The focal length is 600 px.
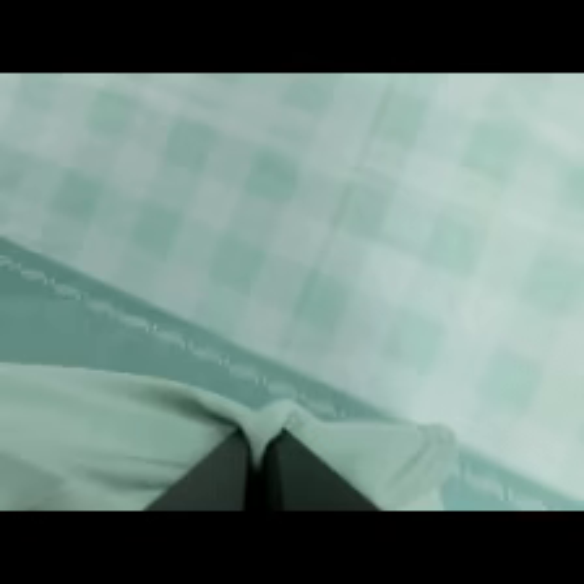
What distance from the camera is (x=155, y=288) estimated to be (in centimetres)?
52.4

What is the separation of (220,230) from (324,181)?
3.85 inches

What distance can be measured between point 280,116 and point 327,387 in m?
0.234

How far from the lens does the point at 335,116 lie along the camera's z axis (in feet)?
1.648

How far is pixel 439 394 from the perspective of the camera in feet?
1.563

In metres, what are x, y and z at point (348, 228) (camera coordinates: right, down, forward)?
(0.079, -0.081, 0.496)

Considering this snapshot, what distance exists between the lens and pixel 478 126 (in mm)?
482

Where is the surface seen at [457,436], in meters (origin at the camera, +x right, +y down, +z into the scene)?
(0.161, 0.088, 0.472)

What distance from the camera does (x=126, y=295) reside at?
527 mm

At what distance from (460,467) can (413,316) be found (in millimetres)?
124

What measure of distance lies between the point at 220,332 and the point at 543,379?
0.260 metres

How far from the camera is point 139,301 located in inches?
20.67

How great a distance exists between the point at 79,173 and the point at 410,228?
29.6 cm

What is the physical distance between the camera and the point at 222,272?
1.689ft

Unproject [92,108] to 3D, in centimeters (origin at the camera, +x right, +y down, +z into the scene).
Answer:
(-14.5, -19.7, 54.1)

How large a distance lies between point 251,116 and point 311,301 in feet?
0.553

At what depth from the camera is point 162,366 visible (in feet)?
1.700

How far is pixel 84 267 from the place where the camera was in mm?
535
